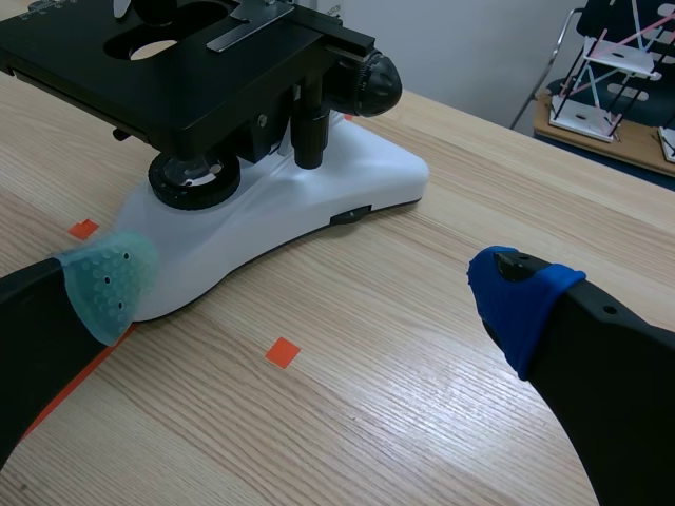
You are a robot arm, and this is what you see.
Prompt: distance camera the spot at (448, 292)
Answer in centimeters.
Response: 35.4

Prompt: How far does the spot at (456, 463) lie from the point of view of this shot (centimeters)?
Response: 27.2

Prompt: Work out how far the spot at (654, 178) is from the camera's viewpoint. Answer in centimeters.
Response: 98.9

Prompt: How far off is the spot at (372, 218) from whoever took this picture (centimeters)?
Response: 39.7

